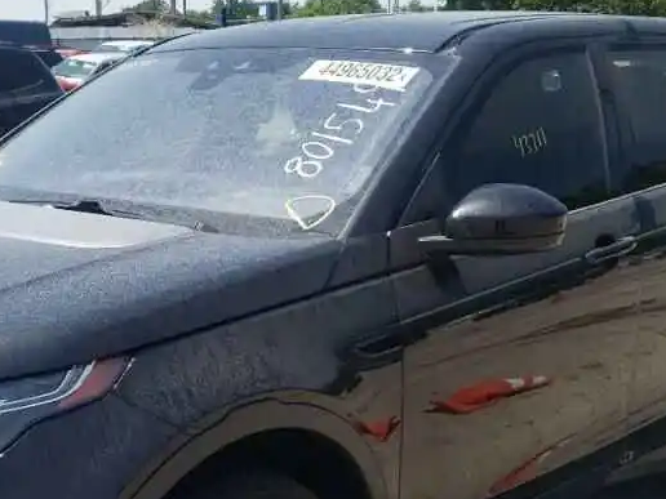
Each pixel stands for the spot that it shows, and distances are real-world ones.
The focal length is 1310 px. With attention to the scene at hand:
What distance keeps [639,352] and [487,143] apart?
99cm

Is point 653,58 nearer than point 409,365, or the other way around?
point 409,365

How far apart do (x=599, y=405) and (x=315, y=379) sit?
1.38 metres

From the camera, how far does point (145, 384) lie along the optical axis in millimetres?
2708

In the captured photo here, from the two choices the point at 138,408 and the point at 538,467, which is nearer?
the point at 138,408

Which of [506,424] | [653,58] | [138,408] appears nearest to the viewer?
[138,408]

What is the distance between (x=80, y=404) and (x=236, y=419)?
40 centimetres

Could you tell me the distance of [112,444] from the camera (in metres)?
2.60

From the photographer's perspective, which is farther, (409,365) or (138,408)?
(409,365)

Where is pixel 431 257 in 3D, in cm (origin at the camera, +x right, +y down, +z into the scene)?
(25, 2, 346)

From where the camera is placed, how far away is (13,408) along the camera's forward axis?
2540 mm

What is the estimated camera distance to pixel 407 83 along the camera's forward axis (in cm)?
376

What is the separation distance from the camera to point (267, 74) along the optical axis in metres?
4.00

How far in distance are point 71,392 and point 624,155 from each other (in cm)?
236

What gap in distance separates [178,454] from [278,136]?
1.27m

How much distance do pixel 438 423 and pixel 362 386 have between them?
355mm

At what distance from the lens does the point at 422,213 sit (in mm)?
3495

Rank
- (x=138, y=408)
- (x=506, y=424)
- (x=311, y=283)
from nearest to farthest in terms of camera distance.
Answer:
(x=138, y=408)
(x=311, y=283)
(x=506, y=424)

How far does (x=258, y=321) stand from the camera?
9.84 feet

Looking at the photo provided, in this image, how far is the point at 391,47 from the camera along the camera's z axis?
3955 millimetres

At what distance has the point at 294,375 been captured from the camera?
3027 millimetres

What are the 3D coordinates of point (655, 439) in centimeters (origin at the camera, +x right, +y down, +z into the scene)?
(108, 64, 454)

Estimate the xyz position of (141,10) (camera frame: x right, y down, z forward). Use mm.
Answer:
(-9850, -12192, 67700)
